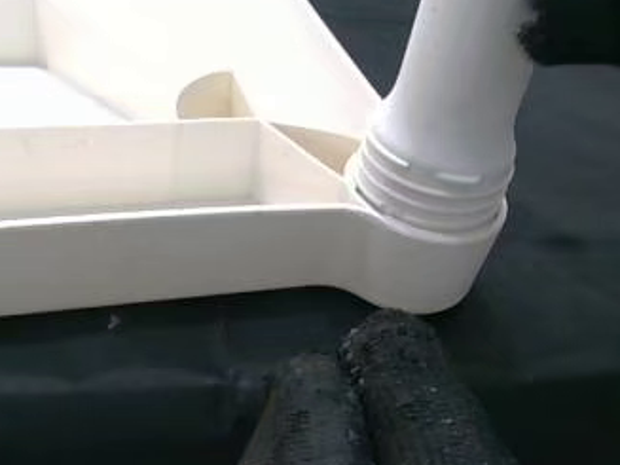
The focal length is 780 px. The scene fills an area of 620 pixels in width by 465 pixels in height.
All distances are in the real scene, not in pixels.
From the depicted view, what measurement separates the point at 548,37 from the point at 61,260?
0.124 metres

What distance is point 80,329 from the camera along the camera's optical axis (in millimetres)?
201

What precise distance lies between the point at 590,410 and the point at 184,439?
0.123 m

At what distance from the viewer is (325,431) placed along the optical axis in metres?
0.069

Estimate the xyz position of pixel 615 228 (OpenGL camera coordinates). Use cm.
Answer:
(11.5, 0.1, -29.6)

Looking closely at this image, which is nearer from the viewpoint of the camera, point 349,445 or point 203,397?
point 349,445

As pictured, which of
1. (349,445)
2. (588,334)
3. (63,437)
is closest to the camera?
(349,445)

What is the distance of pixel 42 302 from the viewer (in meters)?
0.195

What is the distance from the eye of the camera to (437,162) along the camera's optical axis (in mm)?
198

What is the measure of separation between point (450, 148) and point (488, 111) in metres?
0.013

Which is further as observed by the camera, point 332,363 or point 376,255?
point 376,255

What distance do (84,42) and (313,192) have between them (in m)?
0.105

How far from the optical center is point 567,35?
17.2 centimetres

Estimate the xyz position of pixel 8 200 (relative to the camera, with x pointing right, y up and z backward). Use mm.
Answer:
(-85, 9, -219)

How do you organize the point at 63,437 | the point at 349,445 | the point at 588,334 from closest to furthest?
the point at 349,445, the point at 63,437, the point at 588,334

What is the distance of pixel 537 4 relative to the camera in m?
0.171

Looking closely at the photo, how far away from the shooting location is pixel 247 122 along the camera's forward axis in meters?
0.227

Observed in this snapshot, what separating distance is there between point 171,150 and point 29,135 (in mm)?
39

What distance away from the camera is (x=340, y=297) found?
0.740 feet

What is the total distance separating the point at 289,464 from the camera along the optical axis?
6.6 centimetres

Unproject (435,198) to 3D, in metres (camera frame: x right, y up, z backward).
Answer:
(0.032, 0.008, -0.201)

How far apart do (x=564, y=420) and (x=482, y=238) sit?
6.5cm

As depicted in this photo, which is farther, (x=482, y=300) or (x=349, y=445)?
(x=482, y=300)
